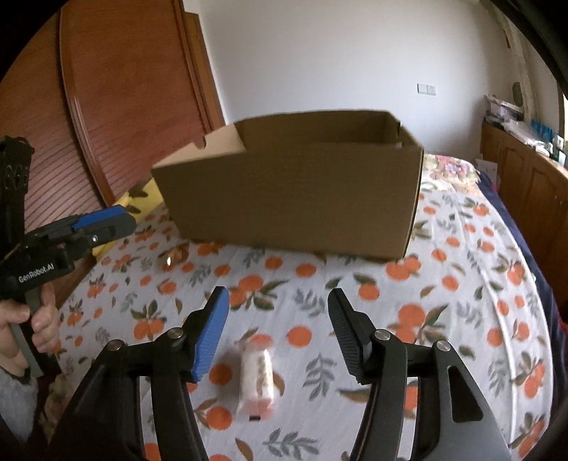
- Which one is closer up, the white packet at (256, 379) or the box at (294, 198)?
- Of the white packet at (256, 379) and the box at (294, 198), the camera is closer to the white packet.
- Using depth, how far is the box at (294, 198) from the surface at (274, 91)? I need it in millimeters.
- Straight-line distance, the box at (294, 198) to the surface at (274, 91): 1969 mm.
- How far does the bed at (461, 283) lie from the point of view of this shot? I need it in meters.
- The distance from the camera to the bed at (461, 283) is 0.162 m.
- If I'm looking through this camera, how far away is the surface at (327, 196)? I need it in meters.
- The depth of the surface at (327, 196) is 0.188 m.
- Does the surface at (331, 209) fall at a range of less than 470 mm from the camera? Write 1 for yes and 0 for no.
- 1
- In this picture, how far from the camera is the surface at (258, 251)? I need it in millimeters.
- Measured from the camera, the surface at (258, 251) is 264 mm away.
